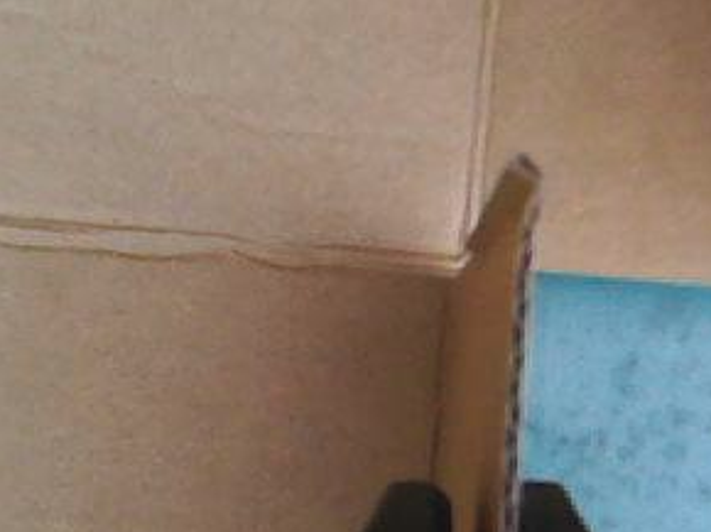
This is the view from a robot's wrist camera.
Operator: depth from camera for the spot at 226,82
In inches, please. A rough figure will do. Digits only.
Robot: 8
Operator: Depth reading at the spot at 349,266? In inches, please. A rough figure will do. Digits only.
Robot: 8
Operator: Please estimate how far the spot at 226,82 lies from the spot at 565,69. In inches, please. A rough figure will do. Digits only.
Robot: 2
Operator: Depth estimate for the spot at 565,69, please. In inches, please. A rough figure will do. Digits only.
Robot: 8
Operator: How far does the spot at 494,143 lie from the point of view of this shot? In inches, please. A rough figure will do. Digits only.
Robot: 8
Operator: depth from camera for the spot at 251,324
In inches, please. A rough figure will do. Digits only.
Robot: 8
